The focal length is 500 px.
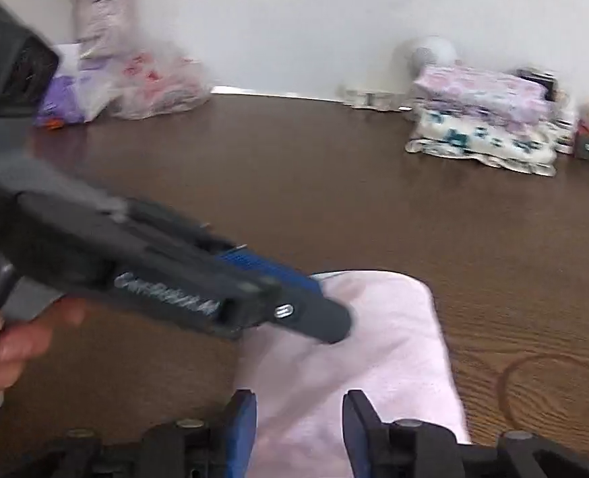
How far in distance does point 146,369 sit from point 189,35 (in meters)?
0.829

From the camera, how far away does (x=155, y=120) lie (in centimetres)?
76.0

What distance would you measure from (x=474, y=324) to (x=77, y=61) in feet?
2.374

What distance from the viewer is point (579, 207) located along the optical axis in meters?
0.453

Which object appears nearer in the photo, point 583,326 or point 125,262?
point 125,262

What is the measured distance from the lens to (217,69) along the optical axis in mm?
933

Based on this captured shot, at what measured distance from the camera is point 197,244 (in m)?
0.228

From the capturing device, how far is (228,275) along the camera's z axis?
0.550 feet

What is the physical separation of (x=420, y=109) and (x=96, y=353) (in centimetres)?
46.6

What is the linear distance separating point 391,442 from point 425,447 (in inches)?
0.50

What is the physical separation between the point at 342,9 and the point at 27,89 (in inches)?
27.88

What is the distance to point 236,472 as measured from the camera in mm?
92

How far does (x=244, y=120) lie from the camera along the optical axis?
73.1 cm

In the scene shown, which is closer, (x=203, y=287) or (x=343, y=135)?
(x=203, y=287)

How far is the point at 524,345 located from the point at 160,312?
21.9 centimetres

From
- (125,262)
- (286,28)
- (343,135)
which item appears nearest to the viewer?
(125,262)

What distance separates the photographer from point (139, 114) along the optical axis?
2.555 ft

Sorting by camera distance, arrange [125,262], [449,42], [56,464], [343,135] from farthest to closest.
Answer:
1. [449,42]
2. [343,135]
3. [125,262]
4. [56,464]

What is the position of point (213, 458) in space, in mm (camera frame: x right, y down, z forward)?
(-16, 42, 89)

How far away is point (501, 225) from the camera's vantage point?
0.415 meters

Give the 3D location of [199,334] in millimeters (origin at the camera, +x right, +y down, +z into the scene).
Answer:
(-56, 56, 288)

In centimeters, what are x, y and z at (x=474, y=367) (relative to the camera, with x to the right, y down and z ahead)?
(9.9, 6.9, 25.8)

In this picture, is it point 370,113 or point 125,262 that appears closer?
point 125,262
